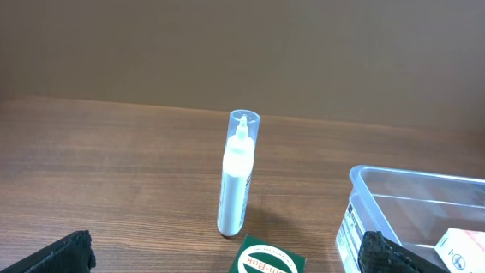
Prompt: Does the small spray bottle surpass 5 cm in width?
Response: Nope

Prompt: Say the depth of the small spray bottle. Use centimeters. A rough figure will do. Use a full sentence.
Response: Along the camera's viewing axis, the small spray bottle is 27 cm out.

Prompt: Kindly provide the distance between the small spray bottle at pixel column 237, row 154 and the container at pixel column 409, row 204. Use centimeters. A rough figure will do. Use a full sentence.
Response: The Euclidean distance from the small spray bottle at pixel column 237, row 154 to the container at pixel column 409, row 204 measures 20 cm.

